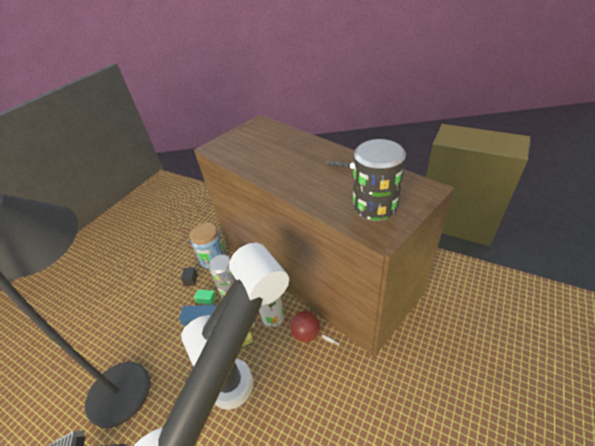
The camera is separated from the surface at <428, 268> by 72 centimeters.
The distance between the camera and the block at <204, 296> comes out to 83 centimeters.
The ball at <305, 326> lies at a distance from the can at <377, 178> of about 37 centimeters.
The z-distance from the camera to the surface at <253, 128> is 82 centimeters.
Behind the can at <377, 178>, at a greater camera distance, sits the ball at <305, 326>, by 22 centimeters.
Between the surface at <210, 401> and the surface at <412, 282>, the lens is nearest to the surface at <210, 401>.
